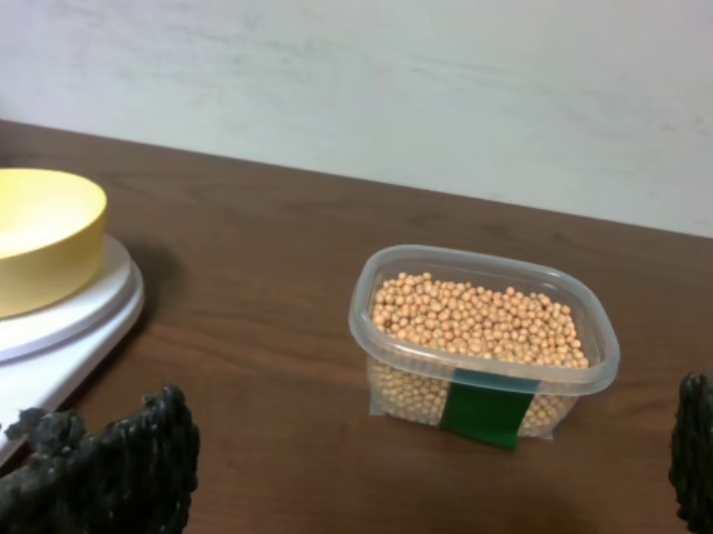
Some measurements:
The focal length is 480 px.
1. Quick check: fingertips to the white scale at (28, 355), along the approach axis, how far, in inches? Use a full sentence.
Moving straight along its axis, the tool tip reaches the level of the white scale at (28, 355) after 5.9 in.
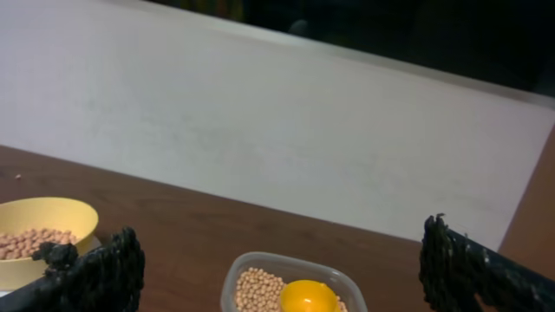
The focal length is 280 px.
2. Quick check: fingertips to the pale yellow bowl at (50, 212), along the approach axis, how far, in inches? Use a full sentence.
Moving straight along its axis, the tool tip reaches the level of the pale yellow bowl at (50, 212) after 8.4 in.
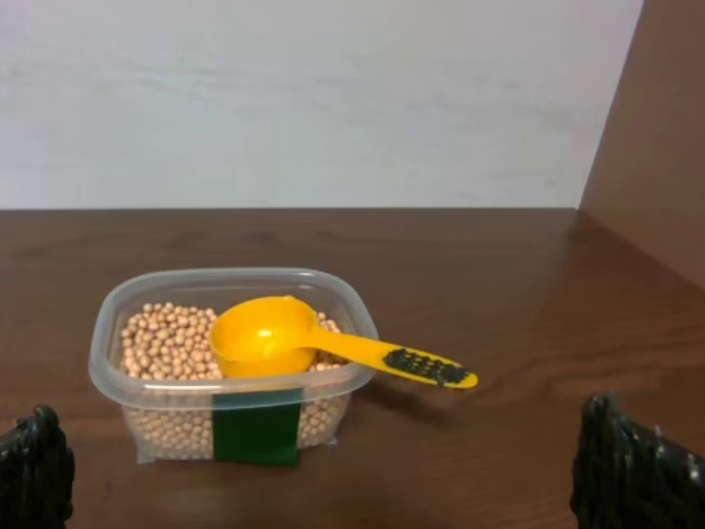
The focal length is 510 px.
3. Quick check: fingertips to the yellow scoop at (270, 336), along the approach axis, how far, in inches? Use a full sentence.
Moving straight along its axis, the tool tip reaches the level of the yellow scoop at (270, 336) after 7.3 in.
